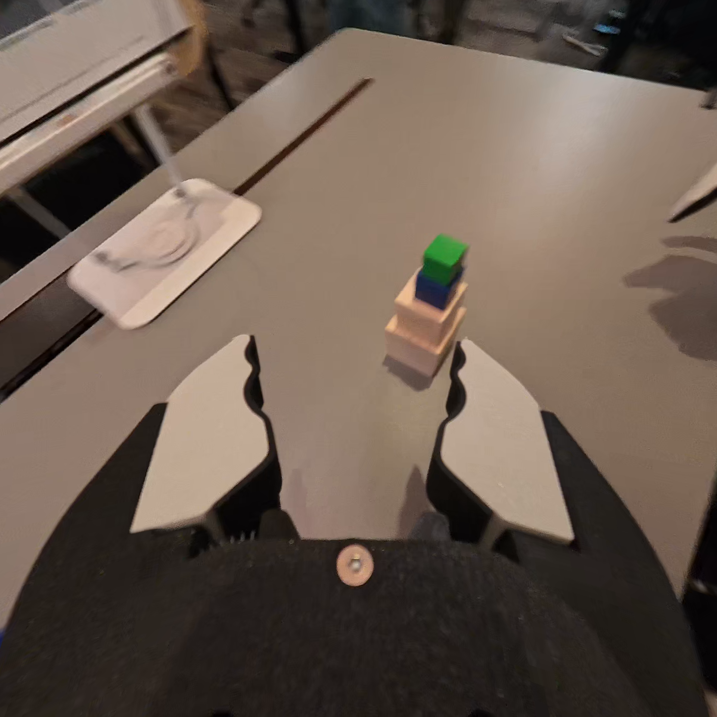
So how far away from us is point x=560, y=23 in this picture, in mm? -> Depth: 1957 millimetres.
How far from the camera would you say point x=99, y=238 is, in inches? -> I'd estimate 16.7 inches.
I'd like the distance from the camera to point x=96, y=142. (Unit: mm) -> Roughly 889 millimetres from the viewpoint.
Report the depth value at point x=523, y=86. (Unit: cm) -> 47.1 centimetres.
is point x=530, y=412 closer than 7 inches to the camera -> Yes.
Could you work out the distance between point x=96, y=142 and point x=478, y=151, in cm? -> About 110.8 centimetres, straight-line.
